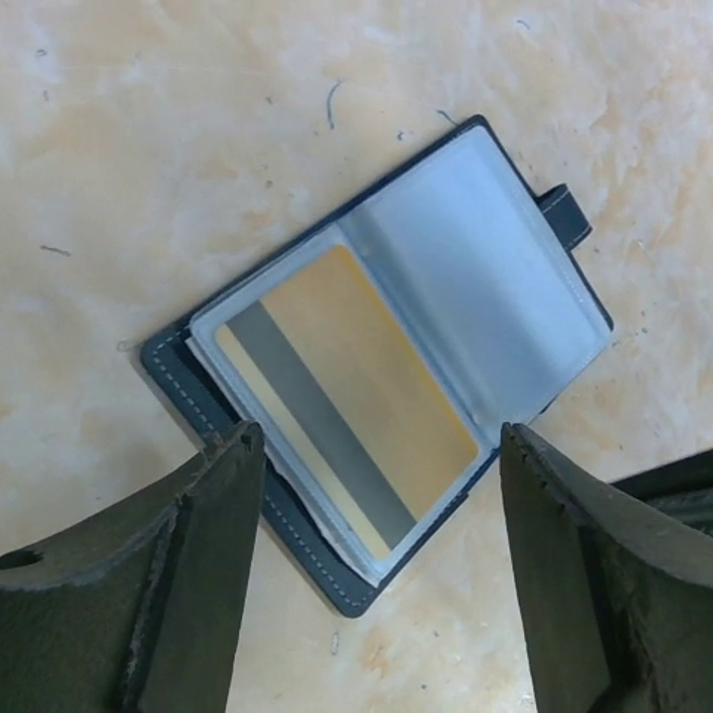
1. Is the gripper currently left of the card holder at <490, 282>? (Y/N)
Y
2. quick one: does the gold credit card at <357, 394> move right or left to get to the card holder at <490, 282>?
right
3. The card holder at <490, 282> stays where it is. Does the gold credit card at <357, 394> need to move up or down in the image to get there?
up
